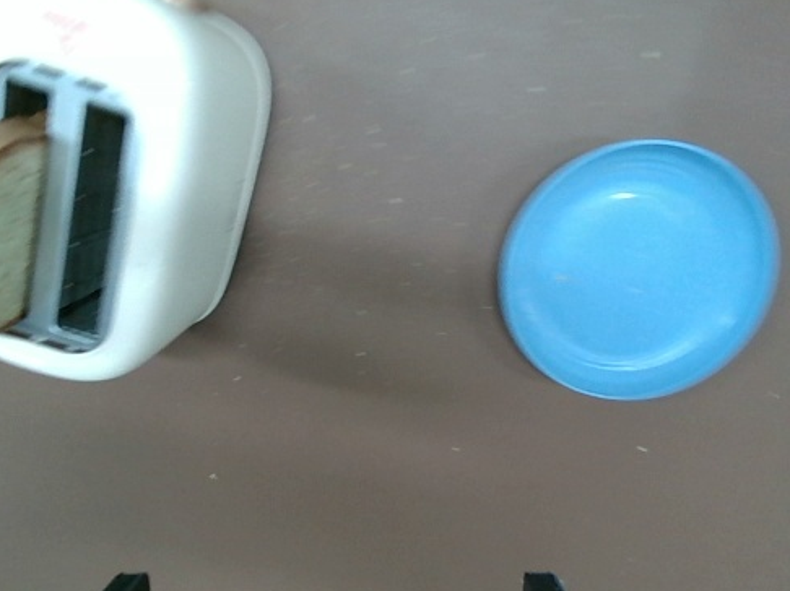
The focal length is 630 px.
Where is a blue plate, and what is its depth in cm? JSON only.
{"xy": [639, 258], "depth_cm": 48.1}
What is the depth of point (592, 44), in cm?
44.2
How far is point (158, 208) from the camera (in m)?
0.335
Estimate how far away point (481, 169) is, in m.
0.474
